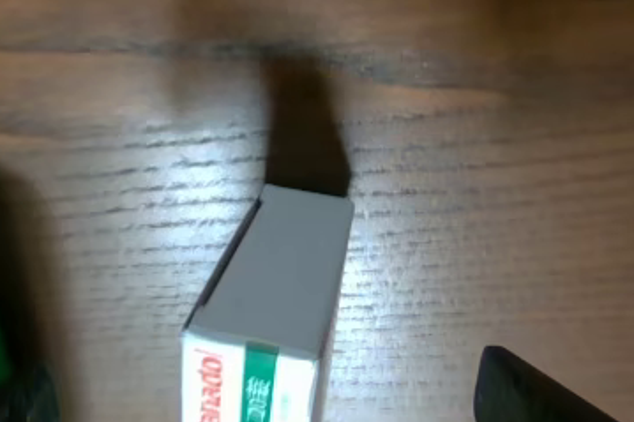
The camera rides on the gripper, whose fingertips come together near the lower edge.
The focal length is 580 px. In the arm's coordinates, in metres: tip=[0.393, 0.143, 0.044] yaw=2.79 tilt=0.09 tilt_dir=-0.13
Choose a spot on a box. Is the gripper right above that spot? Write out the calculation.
Box: at (262, 320)
Where the gripper would land: (253, 405)
Gap right in the picture ≈ 0.002 m
Gap up in the picture ≈ 0.013 m
Picture right, in the arm's axes = (cos(yaw), sin(yaw)) = (cos(2.79), sin(2.79)) = (-0.939, 0.344)
Picture up, in the arm's axes = (-sin(yaw), cos(yaw)) = (-0.344, -0.939)
Move = gap right × picture right + gap up × picture up = 0.002 × (-0.939, 0.344) + 0.013 × (-0.344, -0.939) = (-0.006, -0.012) m
Goal = tip + move = (0.393, 0.143) + (-0.006, -0.012) = (0.387, 0.131) m
Length of the move = √((-0.006)² + (-0.012)²) = 0.013 m
Lined up (within 0.02 m)? 0.013 < 0.02, so yes
